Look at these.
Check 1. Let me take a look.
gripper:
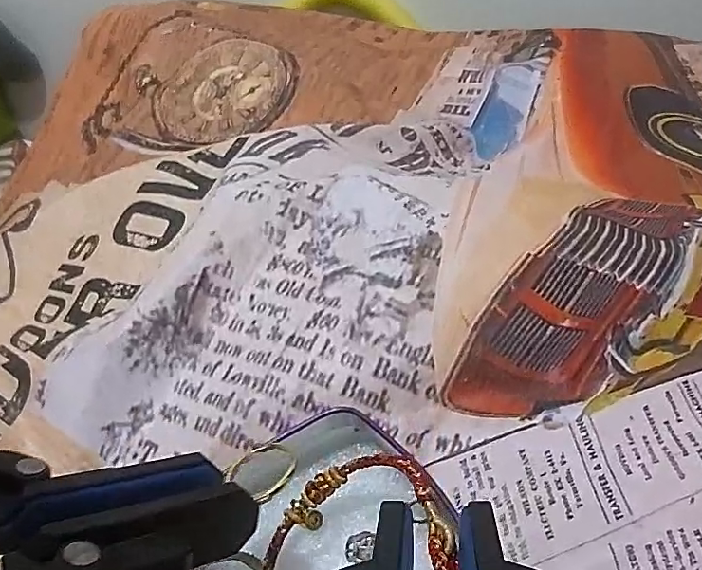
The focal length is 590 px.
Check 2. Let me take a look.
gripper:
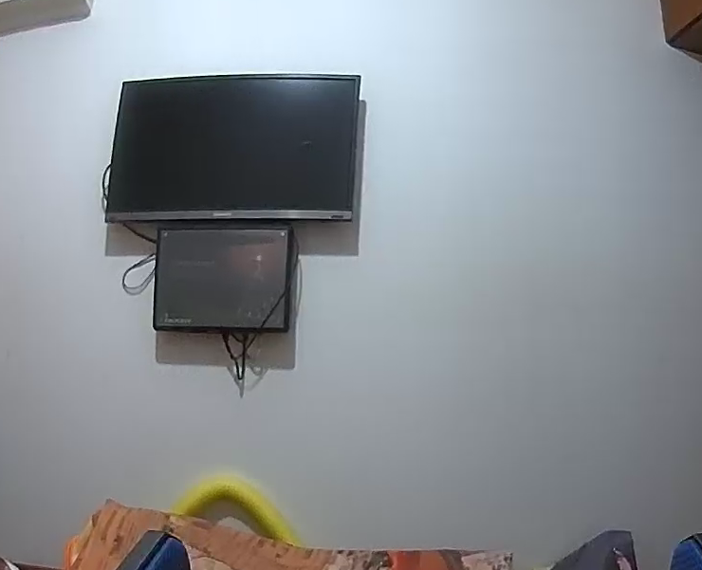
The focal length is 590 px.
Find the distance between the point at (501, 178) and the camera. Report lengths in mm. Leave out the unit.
1697
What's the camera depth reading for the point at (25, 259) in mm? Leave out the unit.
1651
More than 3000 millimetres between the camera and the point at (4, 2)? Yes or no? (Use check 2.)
No.
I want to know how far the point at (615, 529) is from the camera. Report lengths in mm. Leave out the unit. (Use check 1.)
149
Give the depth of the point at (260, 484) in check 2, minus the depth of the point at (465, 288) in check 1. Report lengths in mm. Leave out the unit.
1388
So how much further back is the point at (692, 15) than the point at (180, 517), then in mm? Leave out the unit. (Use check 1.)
920
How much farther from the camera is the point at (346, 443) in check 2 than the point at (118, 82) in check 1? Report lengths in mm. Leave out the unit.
1093
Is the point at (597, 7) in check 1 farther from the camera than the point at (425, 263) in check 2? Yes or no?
No.
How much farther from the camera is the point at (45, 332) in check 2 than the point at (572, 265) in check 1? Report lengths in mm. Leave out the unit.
1403
